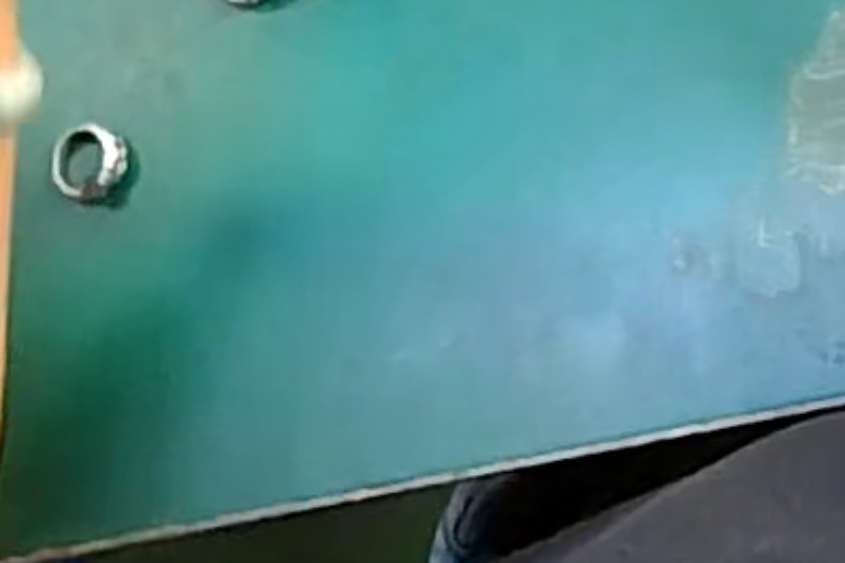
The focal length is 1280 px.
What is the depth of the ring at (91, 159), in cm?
34.7
